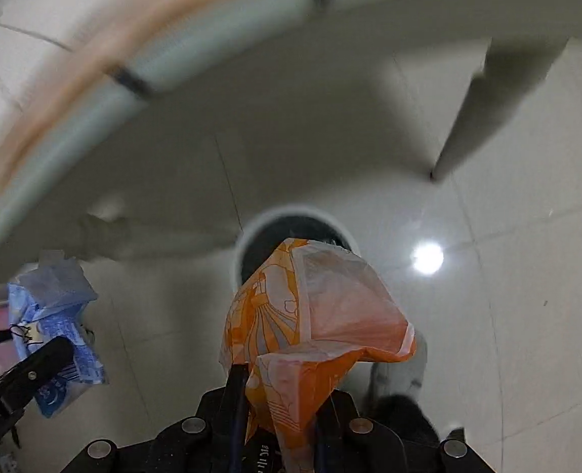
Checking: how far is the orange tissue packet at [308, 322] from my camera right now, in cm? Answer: 9.9 cm.
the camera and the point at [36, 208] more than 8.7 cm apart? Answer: Yep.
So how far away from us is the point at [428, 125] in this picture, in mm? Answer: 735 mm.
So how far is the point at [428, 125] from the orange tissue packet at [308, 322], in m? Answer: 0.799 m.
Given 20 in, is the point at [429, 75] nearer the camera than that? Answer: Nope.
